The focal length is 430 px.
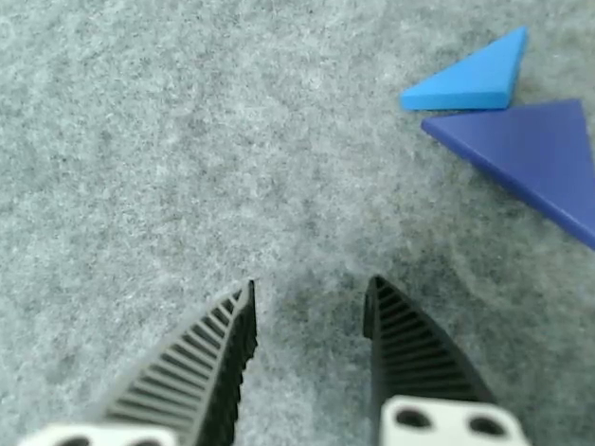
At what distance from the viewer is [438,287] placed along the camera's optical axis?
14.8cm

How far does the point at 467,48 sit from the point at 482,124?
31 millimetres

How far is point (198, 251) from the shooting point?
0.159 meters

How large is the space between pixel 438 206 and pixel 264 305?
0.070m

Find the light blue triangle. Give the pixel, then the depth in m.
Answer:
(473, 78), 0.140 m

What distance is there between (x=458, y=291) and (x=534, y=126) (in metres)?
0.058

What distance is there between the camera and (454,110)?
148mm

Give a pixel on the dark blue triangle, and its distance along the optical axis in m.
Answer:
[540,152], 0.136 m

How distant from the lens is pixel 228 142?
0.161 m

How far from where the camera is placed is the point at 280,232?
15.6cm

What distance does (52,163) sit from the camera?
0.553 feet

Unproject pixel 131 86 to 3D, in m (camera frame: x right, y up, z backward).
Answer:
(-0.065, 0.053, -0.167)

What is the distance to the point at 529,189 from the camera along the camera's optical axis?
0.442ft

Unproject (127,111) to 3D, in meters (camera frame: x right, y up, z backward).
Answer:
(-0.066, 0.044, -0.167)

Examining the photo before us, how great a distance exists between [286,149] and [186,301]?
6.7 centimetres

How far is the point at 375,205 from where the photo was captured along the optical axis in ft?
0.501
